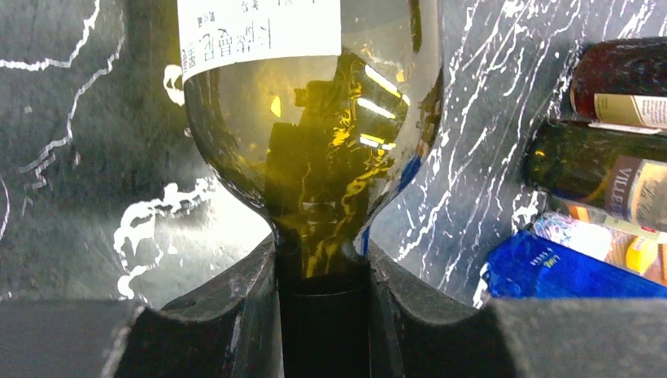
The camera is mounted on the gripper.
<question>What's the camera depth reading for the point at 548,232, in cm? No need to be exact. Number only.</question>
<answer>36</answer>
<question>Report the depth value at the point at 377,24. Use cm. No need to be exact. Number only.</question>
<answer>8</answer>
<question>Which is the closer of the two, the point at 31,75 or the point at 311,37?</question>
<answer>point at 311,37</answer>
